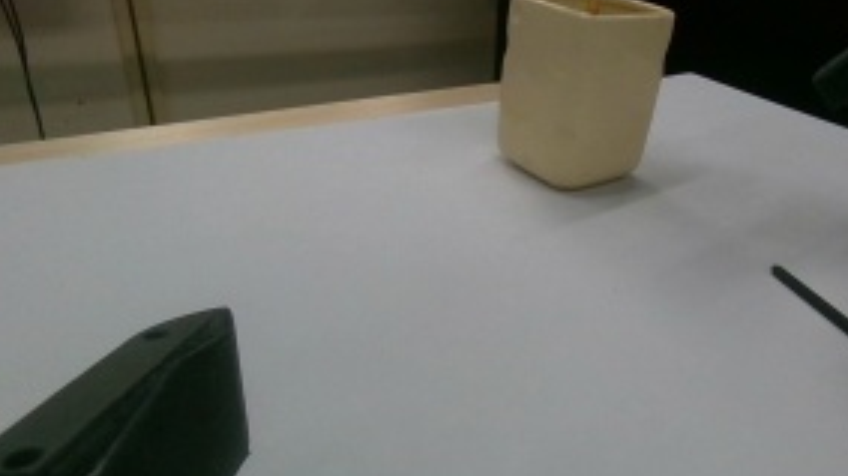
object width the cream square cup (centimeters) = 9.7
